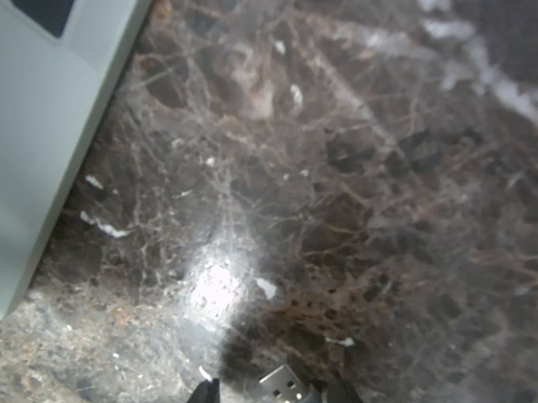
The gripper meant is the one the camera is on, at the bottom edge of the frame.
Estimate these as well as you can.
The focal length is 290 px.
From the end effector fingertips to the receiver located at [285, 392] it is 0.8 centimetres.
